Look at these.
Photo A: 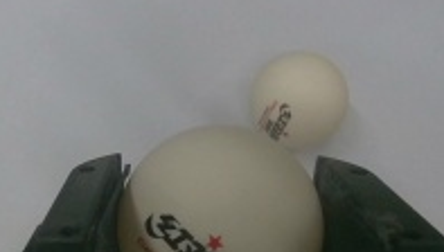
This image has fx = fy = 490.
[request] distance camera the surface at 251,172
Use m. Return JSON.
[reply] {"result_m": 0.076}
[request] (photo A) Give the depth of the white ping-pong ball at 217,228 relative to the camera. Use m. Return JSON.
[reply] {"result_m": 0.071}
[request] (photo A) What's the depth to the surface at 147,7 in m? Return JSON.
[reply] {"result_m": 0.254}
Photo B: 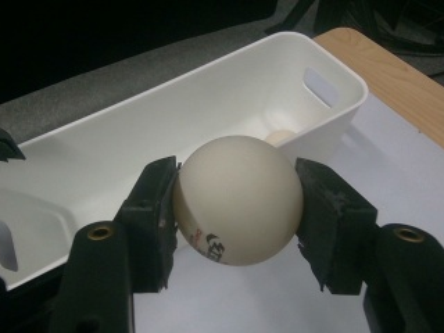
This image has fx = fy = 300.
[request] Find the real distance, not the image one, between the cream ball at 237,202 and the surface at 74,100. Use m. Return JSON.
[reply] {"result_m": 1.411}
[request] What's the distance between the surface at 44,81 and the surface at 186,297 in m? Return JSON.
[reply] {"result_m": 1.229}
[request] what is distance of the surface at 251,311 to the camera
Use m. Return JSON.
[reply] {"result_m": 0.231}
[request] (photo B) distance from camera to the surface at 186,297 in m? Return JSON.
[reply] {"result_m": 0.237}
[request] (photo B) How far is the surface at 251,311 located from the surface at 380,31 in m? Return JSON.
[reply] {"result_m": 1.498}
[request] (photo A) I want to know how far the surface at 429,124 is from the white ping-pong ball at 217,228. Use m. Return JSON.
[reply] {"result_m": 0.192}
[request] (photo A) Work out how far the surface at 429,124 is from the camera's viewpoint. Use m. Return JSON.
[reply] {"result_m": 0.237}
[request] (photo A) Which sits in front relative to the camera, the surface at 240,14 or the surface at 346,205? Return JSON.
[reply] {"result": "surface at 346,205"}
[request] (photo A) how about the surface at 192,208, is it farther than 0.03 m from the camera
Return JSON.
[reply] {"result": true}
